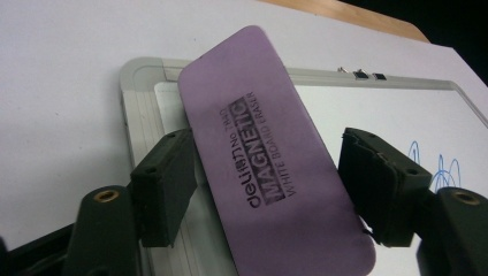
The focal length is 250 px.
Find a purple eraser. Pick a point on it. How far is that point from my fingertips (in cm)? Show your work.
Where the fingertips would meet: pixel (265, 154), depth ~ 11.4 cm
Purple eraser: pixel (294, 227), depth ~ 8.2 cm
Ahead = object depth - fingertip depth = 8.2 - 11.4 = -3.2 cm
Right of the fingertips ~ 0.7 cm
Down from the fingertips ~ 2.2 cm
Total distance = sqrt(ahead**2 + right**2 + down**2) = sqrt((-3.2)**2 + 0.7**2 + 2.2**2) = 3.9 cm
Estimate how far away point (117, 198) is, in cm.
6.4
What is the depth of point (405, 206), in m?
0.066
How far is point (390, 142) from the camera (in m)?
0.216
